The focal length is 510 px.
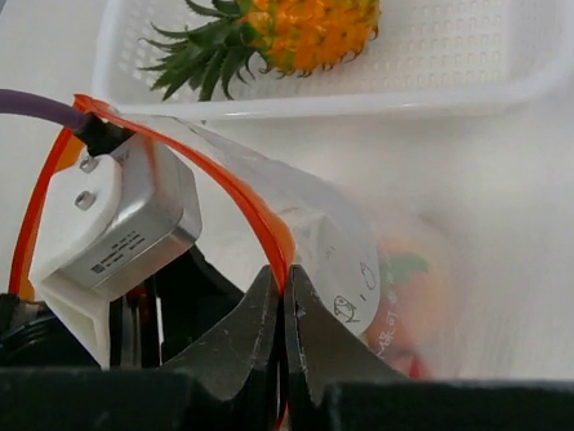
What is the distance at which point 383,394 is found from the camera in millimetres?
33

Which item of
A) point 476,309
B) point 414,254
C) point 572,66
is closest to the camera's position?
point 572,66

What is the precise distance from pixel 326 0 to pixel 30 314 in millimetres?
270

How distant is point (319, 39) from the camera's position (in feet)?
1.19

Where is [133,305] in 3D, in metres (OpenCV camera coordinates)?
(-0.058, 0.034, 0.192)

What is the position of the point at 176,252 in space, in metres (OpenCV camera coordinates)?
(-0.034, 0.011, 0.157)

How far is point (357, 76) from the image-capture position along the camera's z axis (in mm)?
420

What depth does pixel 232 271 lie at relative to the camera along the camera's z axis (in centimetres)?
42.3

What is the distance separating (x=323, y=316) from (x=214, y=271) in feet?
0.54

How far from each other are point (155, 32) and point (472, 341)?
35.5 cm

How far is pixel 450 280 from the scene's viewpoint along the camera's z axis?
0.35 meters

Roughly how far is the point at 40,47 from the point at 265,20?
37.8cm

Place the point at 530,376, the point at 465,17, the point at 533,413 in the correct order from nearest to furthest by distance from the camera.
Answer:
the point at 533,413
the point at 530,376
the point at 465,17

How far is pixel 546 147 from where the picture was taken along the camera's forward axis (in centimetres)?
35.0

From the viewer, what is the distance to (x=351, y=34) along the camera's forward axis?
36.7 centimetres

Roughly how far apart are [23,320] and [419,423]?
206 millimetres

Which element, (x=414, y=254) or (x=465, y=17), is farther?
(x=465, y=17)

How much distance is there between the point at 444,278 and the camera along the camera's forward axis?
35.5 cm

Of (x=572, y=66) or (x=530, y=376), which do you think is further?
(x=530, y=376)

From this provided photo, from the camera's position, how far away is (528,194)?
0.35 metres

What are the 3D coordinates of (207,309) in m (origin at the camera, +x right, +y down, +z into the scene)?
(-0.040, 0.047, 0.256)

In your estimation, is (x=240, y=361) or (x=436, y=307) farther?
(x=436, y=307)
